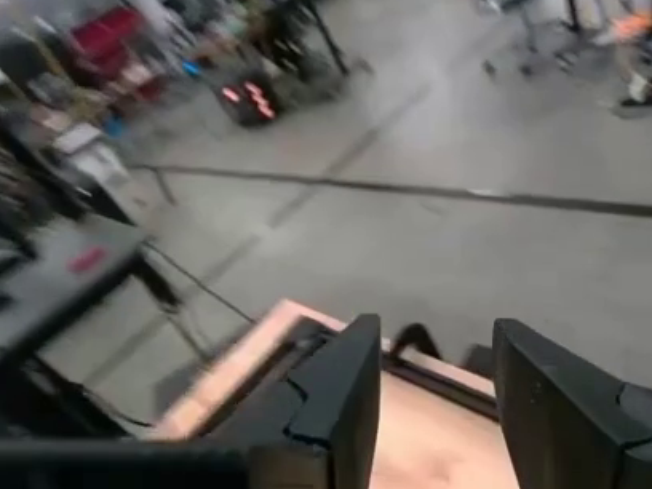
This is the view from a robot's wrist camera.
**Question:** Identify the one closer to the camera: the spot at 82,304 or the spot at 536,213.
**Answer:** the spot at 82,304

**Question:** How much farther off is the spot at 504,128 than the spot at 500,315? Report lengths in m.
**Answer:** about 1.15 metres

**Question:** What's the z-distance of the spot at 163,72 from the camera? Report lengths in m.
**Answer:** about 5.13 metres

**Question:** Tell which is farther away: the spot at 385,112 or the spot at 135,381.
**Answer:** the spot at 385,112

